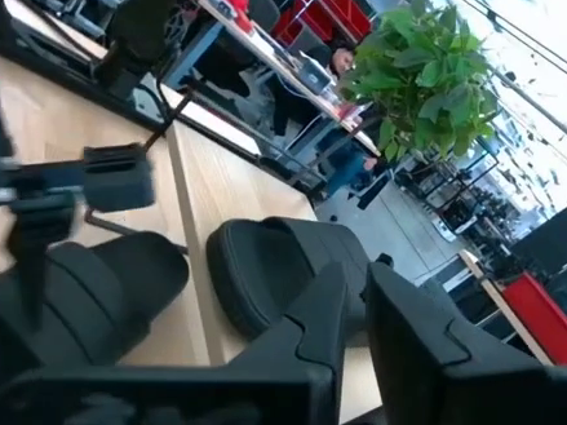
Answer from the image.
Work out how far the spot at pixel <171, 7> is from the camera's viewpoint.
51.0 centimeters.
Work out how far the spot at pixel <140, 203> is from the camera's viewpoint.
22.4 centimeters.
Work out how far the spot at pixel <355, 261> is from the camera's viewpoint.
29.8 centimeters.
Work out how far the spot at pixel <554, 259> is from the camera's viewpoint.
324.4 centimeters.
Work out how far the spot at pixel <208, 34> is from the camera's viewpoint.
221.9 centimeters.
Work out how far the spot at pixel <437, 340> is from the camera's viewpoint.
6.3 centimeters.
